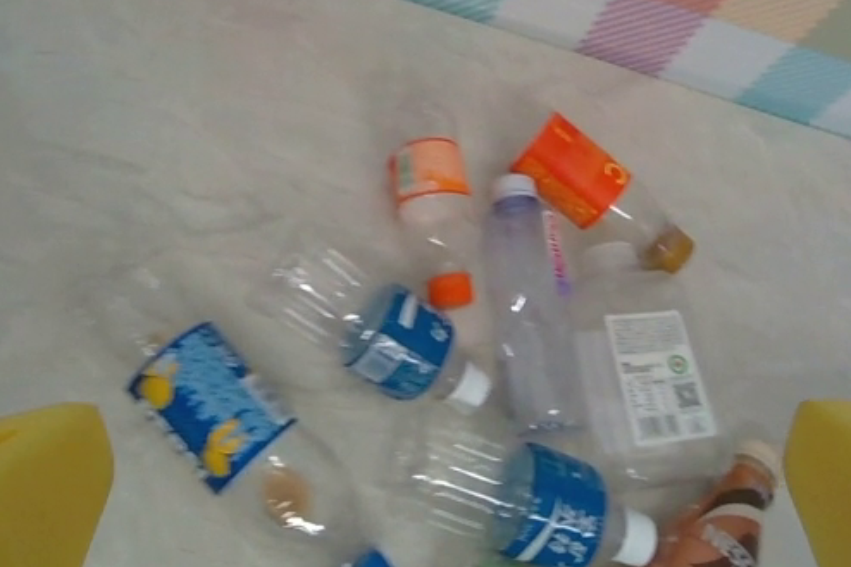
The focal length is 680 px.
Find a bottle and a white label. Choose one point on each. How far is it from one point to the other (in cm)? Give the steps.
Bottle: at (529, 305), depth ≈ 45.0 cm
White label: at (667, 405), depth ≈ 43.5 cm
Offset across the image ≈ 10.7 cm
Depth offset = 45.0 - 43.5 = 1.5 cm
Distance = √(offset across the image² + depth offset²) = √(10.7² + 1.5²) = 10.8 cm
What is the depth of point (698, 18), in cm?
59.2
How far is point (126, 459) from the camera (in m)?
0.382
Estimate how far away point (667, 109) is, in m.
0.632
